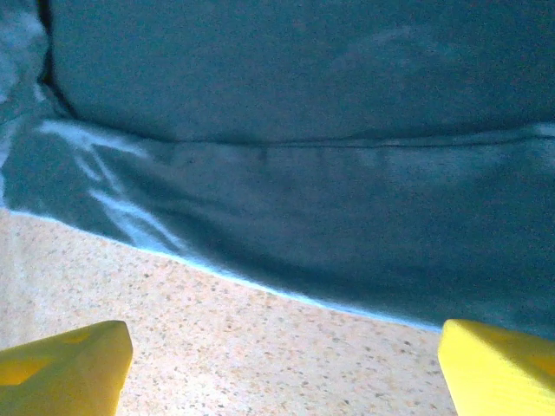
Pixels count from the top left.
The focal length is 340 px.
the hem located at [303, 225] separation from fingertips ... 8.9 cm
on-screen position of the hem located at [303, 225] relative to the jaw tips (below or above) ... above
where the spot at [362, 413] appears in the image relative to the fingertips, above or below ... below
